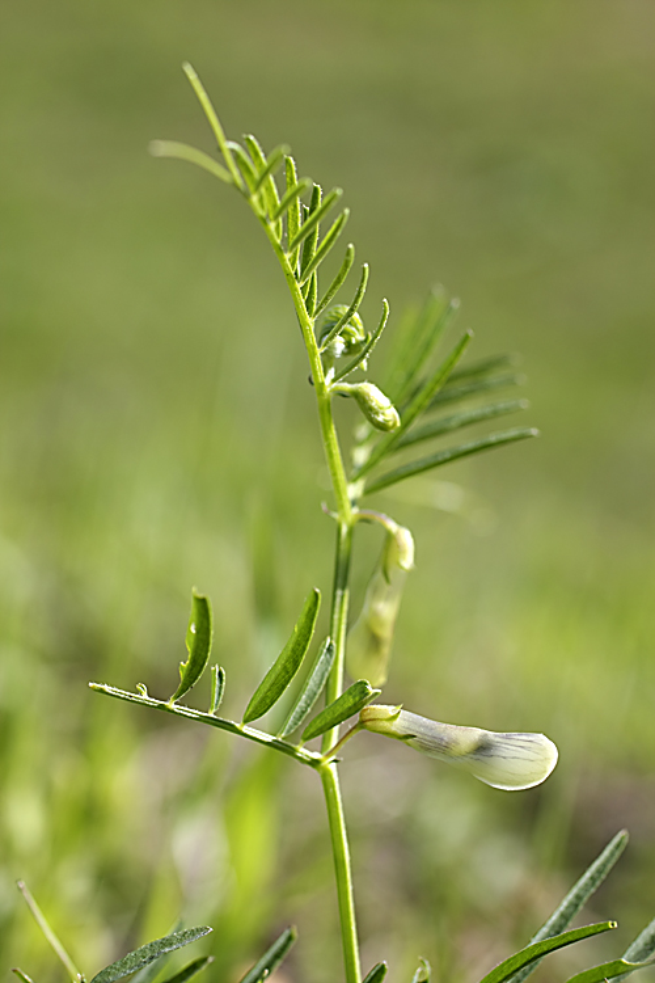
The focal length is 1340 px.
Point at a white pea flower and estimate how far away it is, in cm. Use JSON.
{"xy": [469, 747], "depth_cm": 16.3}
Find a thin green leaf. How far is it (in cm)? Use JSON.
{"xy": [448, 456], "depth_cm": 18.9}
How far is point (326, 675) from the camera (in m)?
0.166
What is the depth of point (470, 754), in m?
0.163
